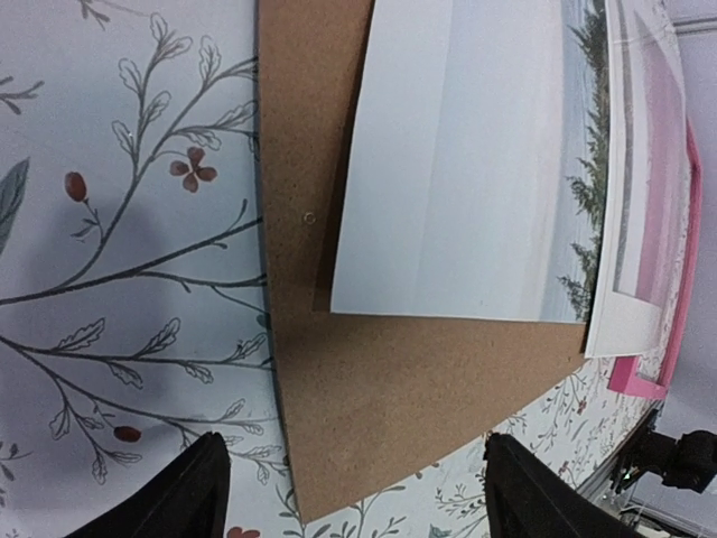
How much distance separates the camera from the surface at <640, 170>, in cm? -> 26.1 centimeters
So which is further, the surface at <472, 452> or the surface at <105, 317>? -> The surface at <472, 452>
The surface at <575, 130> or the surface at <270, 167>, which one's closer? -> The surface at <270, 167>
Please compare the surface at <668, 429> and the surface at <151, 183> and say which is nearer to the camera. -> The surface at <151, 183>
